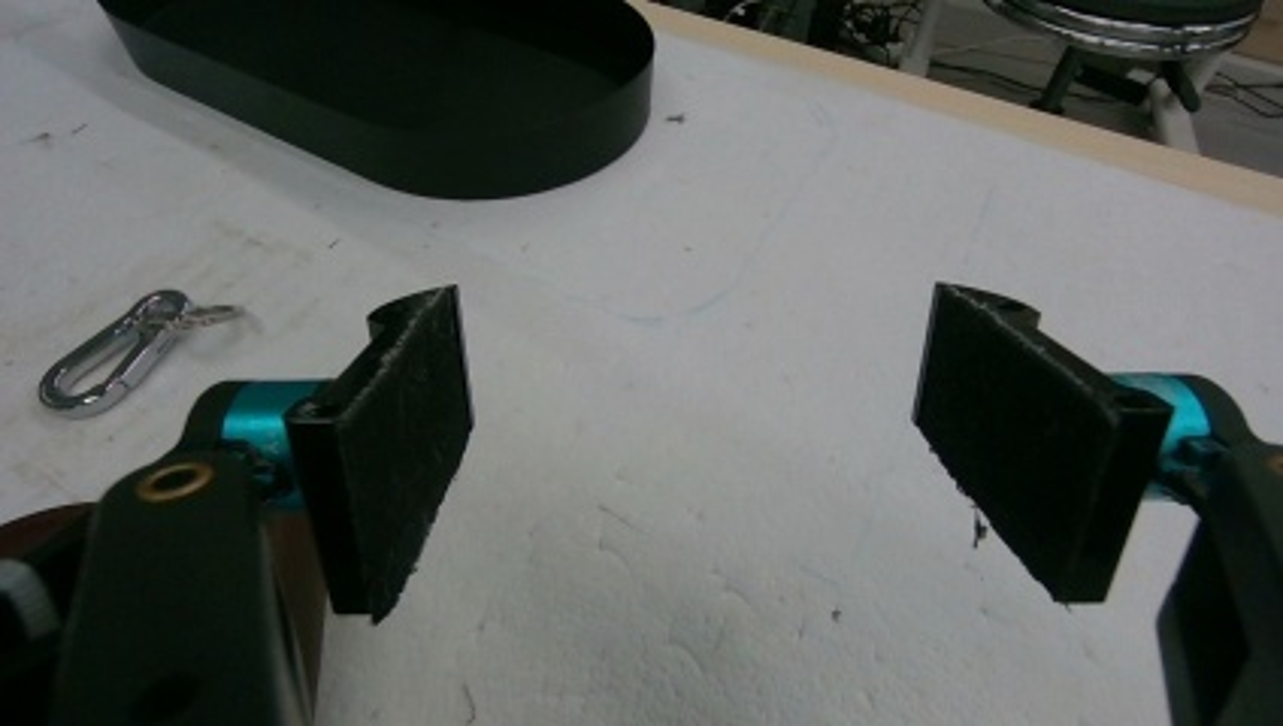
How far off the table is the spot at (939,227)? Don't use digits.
zero centimetres

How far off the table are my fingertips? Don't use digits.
seven centimetres

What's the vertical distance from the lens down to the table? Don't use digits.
sixteen centimetres

